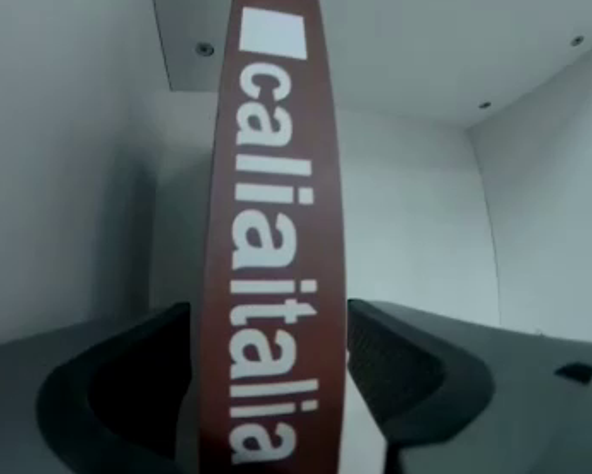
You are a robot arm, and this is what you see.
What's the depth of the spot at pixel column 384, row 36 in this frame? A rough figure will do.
15 centimetres
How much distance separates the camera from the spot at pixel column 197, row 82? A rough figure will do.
18 centimetres
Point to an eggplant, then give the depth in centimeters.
I can't tell, because I don't see any eggplant.
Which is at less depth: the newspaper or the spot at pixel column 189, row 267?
I can't tell, because I don't see any newspaper.
